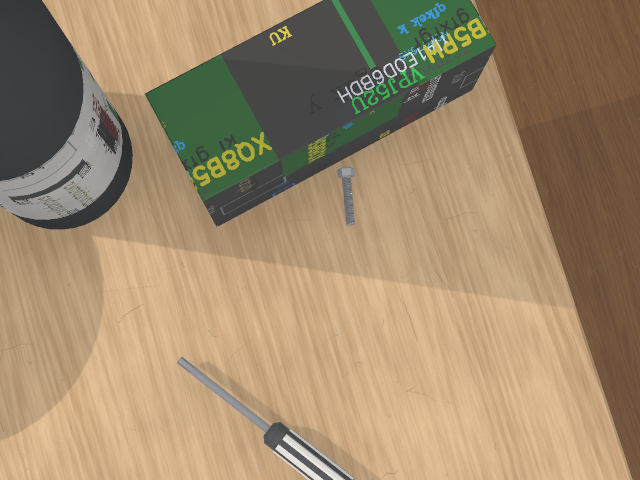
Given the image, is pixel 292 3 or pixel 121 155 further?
pixel 292 3

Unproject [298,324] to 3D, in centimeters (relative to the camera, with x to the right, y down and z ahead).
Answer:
(-1.3, 5.1, 68.7)

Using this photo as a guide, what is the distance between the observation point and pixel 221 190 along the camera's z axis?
602mm

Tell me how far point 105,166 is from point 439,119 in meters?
0.208

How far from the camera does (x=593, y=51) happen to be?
4.933ft

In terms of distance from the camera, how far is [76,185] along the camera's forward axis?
0.605m

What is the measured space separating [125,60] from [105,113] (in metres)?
0.111

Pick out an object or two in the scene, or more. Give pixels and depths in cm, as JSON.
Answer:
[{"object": "bolt", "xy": [347, 193], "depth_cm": 69.1}]

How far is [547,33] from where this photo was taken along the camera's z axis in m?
1.506

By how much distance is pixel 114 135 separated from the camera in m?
0.633

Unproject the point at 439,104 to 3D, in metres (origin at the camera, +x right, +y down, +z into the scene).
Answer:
(0.072, -0.082, 0.694)

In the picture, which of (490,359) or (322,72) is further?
(490,359)

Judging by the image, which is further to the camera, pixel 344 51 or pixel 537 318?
pixel 537 318

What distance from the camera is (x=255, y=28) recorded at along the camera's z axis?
28.00 inches

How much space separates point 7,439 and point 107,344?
80mm

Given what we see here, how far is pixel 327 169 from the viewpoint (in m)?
0.700

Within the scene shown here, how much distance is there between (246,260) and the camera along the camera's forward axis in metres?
0.692

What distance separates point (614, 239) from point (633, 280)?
5.7 cm
